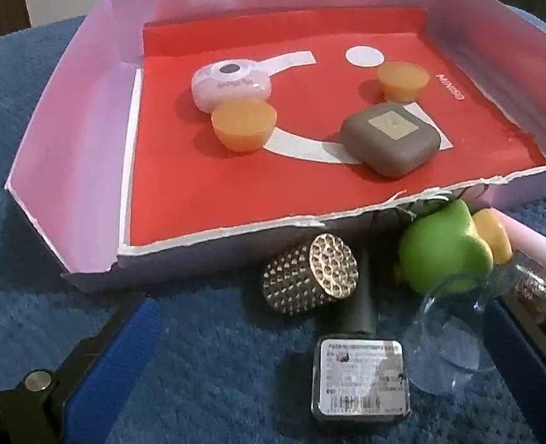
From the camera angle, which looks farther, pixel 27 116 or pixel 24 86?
pixel 24 86

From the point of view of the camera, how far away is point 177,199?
0.195 metres

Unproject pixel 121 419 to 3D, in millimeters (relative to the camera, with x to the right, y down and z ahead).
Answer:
(-60, 76, 129)

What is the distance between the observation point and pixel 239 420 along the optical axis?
0.131m

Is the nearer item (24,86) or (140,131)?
(140,131)

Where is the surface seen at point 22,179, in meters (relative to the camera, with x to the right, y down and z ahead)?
(-0.090, -0.013, 0.119)

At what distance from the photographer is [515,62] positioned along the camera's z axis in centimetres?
24.7

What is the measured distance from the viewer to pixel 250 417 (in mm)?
132

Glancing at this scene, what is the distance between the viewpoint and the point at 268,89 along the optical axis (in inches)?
9.28

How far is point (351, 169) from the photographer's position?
211mm

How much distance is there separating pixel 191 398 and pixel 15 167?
0.104 m

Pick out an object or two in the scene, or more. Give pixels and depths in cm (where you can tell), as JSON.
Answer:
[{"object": "studded gold cap", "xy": [309, 275], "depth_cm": 13.5}, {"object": "shallow lilac box", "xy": [71, 137], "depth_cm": 17.8}, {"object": "brown square case", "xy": [390, 138], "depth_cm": 20.0}, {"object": "clear cup", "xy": [447, 339]}, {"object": "pink case", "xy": [232, 85], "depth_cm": 22.7}]

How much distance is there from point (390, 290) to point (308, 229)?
0.052 meters

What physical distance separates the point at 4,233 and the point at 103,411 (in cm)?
15.9

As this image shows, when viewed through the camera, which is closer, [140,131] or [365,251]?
[365,251]

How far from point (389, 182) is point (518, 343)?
5.27 inches

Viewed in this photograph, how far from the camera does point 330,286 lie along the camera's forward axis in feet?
0.447

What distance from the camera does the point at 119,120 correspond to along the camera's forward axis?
0.797 ft
